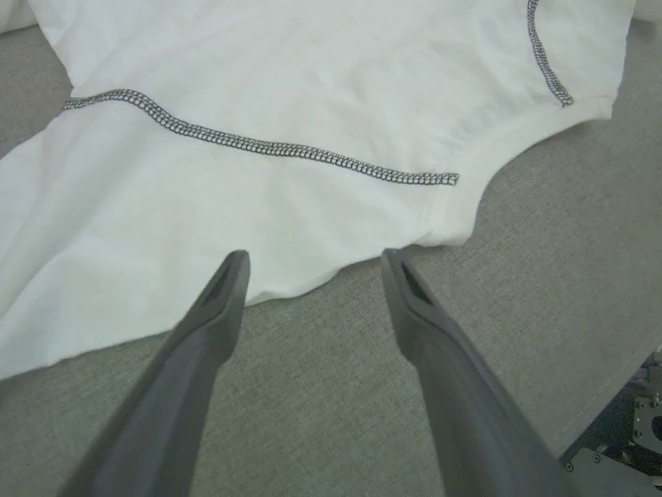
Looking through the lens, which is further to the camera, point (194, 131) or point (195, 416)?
point (194, 131)

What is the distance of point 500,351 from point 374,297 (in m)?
0.059

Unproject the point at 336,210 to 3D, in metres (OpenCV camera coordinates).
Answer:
(0.002, -0.018, 0.158)

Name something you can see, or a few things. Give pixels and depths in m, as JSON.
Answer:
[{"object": "neckband", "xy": [455, 200], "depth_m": 0.171}]

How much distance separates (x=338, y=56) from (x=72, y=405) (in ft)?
0.696

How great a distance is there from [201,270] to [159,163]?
0.189 feet

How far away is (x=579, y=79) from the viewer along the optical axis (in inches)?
8.45

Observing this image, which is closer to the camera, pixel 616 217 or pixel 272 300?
pixel 272 300

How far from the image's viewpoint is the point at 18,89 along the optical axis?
164mm

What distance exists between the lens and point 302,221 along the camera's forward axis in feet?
0.505

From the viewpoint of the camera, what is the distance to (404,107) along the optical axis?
185mm

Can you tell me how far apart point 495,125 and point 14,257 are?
0.794 ft

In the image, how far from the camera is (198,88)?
0.560 ft

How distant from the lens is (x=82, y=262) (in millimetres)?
132

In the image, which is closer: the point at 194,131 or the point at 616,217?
the point at 194,131

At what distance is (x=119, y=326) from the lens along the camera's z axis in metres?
0.128

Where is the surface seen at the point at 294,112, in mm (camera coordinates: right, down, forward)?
(-19, -72, 174)

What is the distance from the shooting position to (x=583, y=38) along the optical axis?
0.754 feet
